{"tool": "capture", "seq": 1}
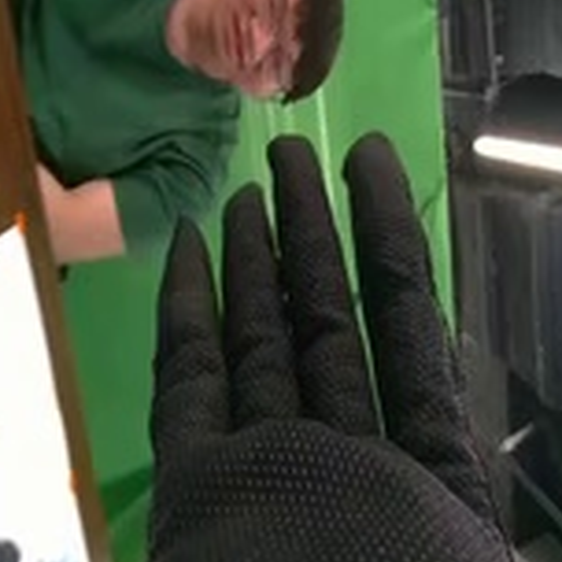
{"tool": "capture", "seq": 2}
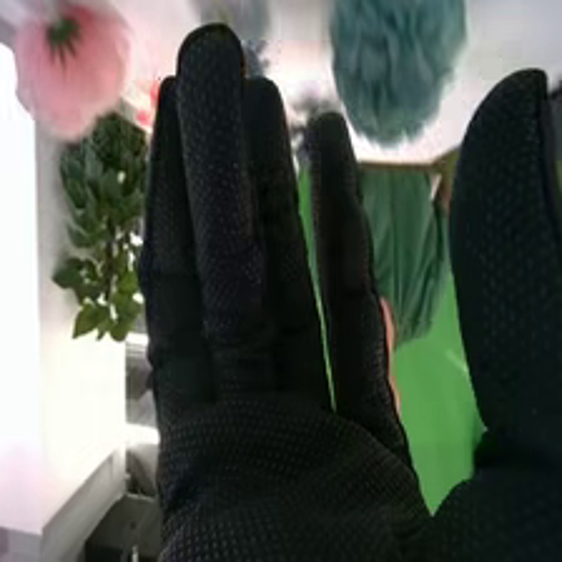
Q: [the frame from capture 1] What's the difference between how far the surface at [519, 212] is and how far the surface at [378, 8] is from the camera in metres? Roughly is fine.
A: 0.8 m
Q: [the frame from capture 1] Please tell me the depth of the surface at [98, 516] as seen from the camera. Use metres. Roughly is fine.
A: 0.5 m
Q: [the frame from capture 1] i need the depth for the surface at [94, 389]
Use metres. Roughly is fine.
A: 1.4 m
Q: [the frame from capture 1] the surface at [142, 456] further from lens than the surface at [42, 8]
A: yep
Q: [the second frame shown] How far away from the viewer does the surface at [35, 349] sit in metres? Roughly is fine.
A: 2.2 m
